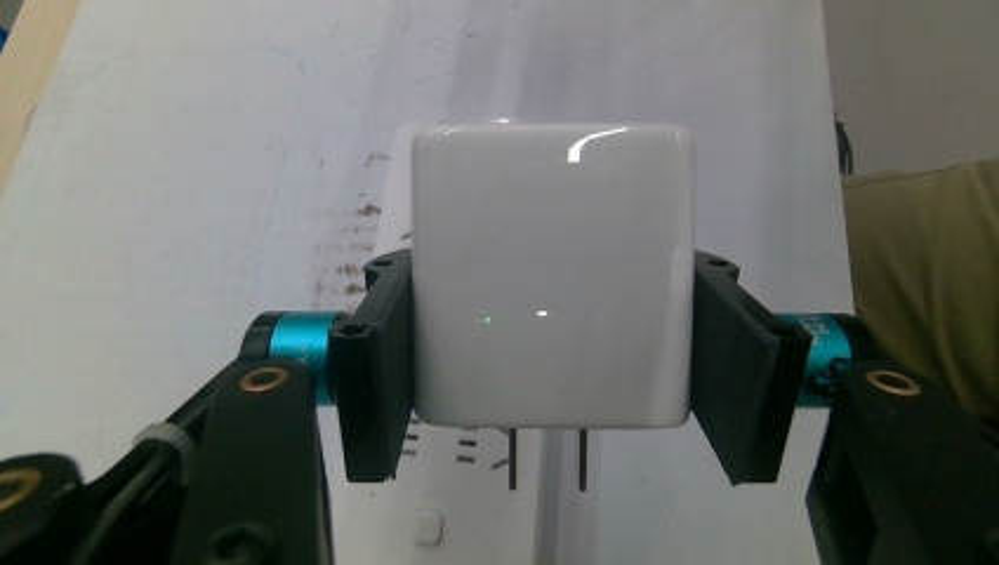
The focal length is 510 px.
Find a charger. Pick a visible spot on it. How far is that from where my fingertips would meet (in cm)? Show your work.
Where the fingertips would meet: at (545, 311), depth ≈ 11.2 cm
Charger: at (547, 276), depth ≈ 8.7 cm
Forward = object depth − fingertip depth = 8.7 − 11.2 = -2.5 cm
Right of the fingertips ≈ -0.2 cm
Down from the fingertips ≈ -0.7 cm
Straight-line distance = √(forward² + right² + down²) = √((-2.5)² + (-0.2)² + (-0.7)²) = 2.6 cm
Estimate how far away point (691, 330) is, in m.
0.091
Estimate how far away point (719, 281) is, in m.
0.091
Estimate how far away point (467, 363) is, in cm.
9.0
